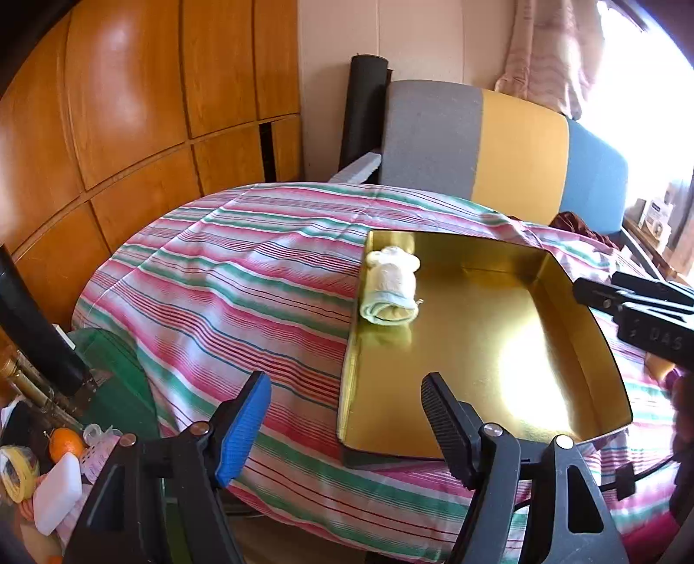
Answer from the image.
Is the camera closer to the striped cloth at <226, 286> than to the sock at <391, 291>? (Y/N)
N.
Is the spot at pixel <150, 402> nearer the camera than the spot at pixel <275, 234> is? (Y/N)
Y.
Estimate the true distance between the striped cloth at <226, 286> and the sock at <391, 291>. I need it in metres. Just the number.
0.209
What depth would a depth sensor at the camera report for the spot at pixel <227, 89> (metres)? Just the number.
0.637
If you stretched a string from the spot at pixel <171, 378> straight to the spot at pixel <195, 180>, how long would it be (metres)? Just the number.
0.738
What distance separates the spot at pixel <243, 158> from the spot at pixel <150, 402> (metres)? Just the number.
0.957
quick q: the spot at pixel <243, 158> under 2 m from the cam? (Y/N)
Y.
what depth is the spot at pixel <193, 301> at
I need it in metres. Just the number.
0.298
